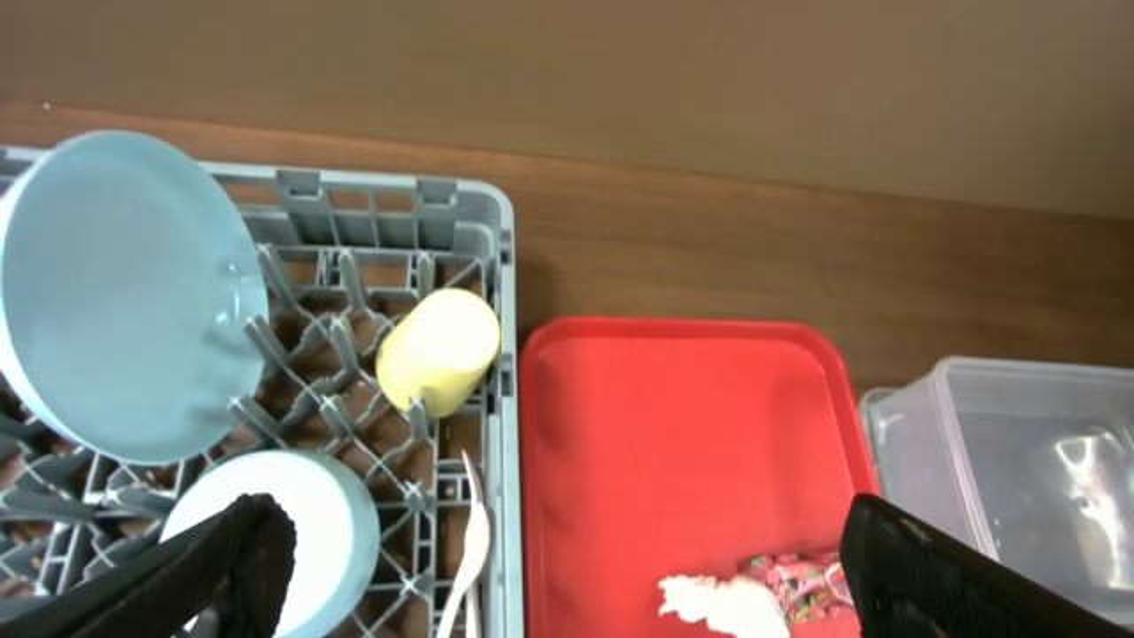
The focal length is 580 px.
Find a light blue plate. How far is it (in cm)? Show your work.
Location: (132, 282)
Endpoints: (133, 133), (133, 461)
Span in the image = 461 - 133 = 328 px
True span ≈ 18.2 cm
Distance from the camera = focal length · true span / span in the image = 580 · 18.2 / 328 = 32.2 cm
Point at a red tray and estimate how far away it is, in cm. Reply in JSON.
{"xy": [699, 468], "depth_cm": 47.0}
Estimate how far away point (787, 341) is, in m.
0.536
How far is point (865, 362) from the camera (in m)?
0.548
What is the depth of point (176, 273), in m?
0.364
